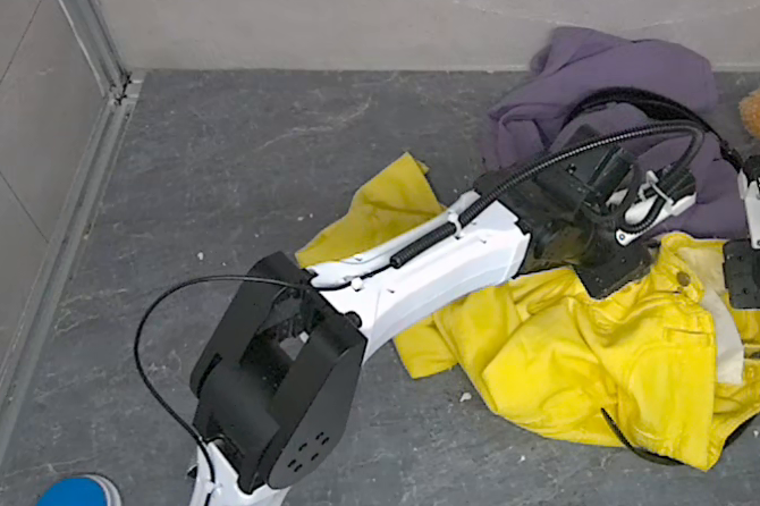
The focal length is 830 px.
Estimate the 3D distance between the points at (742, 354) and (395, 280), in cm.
47.9
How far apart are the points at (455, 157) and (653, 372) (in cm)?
41.9
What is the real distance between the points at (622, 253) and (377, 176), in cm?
40.6
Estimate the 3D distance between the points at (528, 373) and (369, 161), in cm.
40.4
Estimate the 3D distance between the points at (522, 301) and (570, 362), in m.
0.09
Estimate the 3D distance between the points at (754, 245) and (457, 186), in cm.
42.3
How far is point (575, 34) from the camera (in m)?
1.20
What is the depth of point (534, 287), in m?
0.94
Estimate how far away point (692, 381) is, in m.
0.85
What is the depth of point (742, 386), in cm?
90.1
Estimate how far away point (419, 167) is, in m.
1.10
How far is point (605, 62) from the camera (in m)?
1.20
